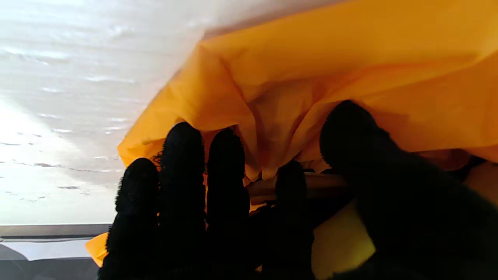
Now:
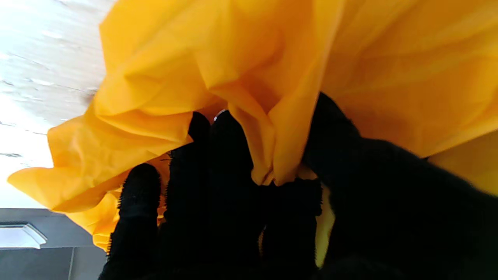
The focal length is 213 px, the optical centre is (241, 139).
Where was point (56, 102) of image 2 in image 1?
[82, 145]
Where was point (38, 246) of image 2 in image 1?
hidden
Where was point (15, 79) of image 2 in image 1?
[42, 131]
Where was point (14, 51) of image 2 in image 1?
[27, 110]
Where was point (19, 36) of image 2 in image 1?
[24, 96]
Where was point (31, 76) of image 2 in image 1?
[52, 126]
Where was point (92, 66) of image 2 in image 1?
[95, 110]
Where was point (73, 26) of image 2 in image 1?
[59, 78]
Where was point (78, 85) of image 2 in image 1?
[92, 128]
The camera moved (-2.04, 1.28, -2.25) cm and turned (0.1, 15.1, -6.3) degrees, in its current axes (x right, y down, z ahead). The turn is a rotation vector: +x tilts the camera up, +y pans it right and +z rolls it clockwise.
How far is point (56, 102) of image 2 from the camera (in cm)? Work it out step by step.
Match in image 1: (82, 145)
Lens distortion: small
Without the rotation = (82, 145) rotated by (-0.1, -15.1, 6.3) degrees = (-30, 121)
Shift in x = -30 - 56 = -86 px
Pixels from centre = -30 - 241 = -271 px
Depth = (focal length · move right - pixels from centre · move ahead) / shift = (213 · (-2.04) - (-271) · (-2.25)) / (-86) = (-434.52 - 609.75) / (-86) = -1044.27 / (-86) = 12.1 cm
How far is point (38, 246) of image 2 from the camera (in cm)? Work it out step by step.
Match in image 1: hidden, so can't triangulate
Depth ≈ 35.9 cm
